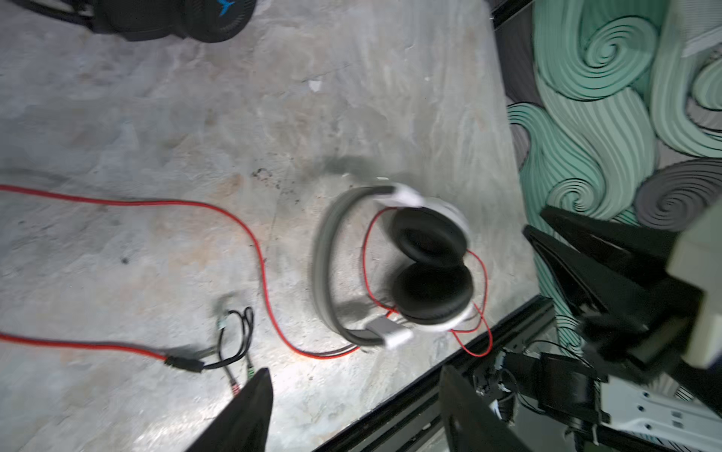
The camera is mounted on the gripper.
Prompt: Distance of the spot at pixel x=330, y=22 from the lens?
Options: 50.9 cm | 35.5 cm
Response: 35.5 cm

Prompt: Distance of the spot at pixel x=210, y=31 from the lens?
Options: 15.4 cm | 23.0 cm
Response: 23.0 cm

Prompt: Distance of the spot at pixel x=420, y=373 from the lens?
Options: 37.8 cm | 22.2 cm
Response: 37.8 cm

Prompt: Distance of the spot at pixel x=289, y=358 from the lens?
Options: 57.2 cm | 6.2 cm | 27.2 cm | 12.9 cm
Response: 27.2 cm

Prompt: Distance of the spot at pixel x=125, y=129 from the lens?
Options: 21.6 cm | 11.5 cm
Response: 21.6 cm

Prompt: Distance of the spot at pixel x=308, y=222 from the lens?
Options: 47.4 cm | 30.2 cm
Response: 30.2 cm

